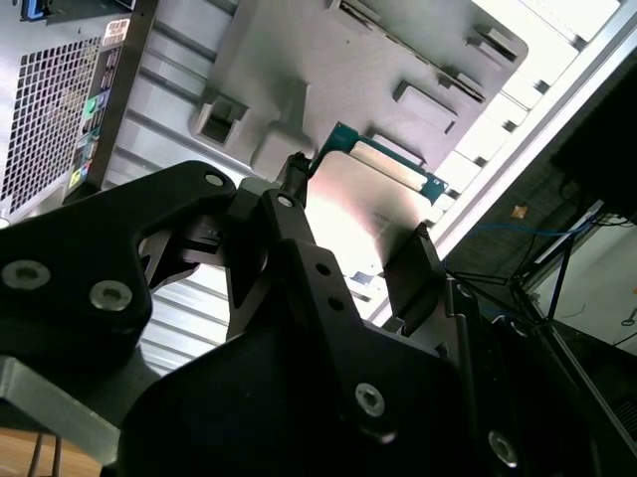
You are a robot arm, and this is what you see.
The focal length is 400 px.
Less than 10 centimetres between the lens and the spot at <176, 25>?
nope
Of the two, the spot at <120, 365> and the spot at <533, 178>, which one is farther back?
the spot at <533, 178>
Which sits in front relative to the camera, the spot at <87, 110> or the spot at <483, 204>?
the spot at <87, 110>
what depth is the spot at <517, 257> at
roughly 143.2 centimetres
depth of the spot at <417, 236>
roughly 15.4 centimetres
